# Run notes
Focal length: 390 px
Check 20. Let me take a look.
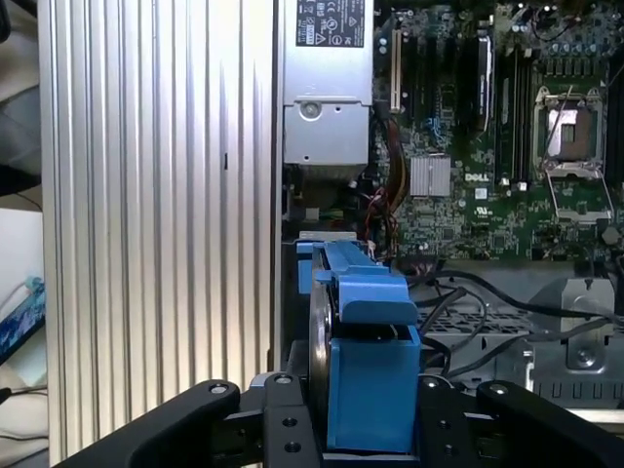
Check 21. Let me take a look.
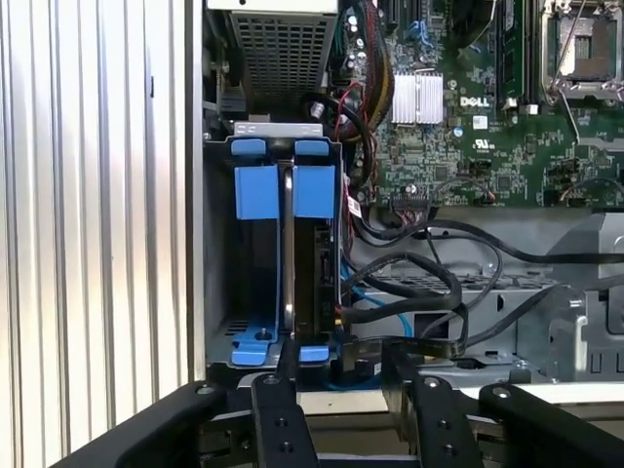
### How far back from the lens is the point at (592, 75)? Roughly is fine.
0.34 meters

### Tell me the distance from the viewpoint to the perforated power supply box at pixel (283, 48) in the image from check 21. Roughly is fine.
0.22 meters

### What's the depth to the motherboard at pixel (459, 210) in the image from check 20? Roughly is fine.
0.43 meters

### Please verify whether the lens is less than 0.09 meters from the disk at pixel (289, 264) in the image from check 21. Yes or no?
No

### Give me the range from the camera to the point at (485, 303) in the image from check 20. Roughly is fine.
0.45 meters

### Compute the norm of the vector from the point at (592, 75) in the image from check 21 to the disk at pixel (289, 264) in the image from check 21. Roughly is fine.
0.34 meters

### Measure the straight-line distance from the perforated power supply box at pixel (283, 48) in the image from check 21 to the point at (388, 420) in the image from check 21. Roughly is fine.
0.21 meters

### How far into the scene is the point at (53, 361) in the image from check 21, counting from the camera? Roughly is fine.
0.33 meters

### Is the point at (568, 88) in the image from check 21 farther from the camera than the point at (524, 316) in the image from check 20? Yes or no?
No

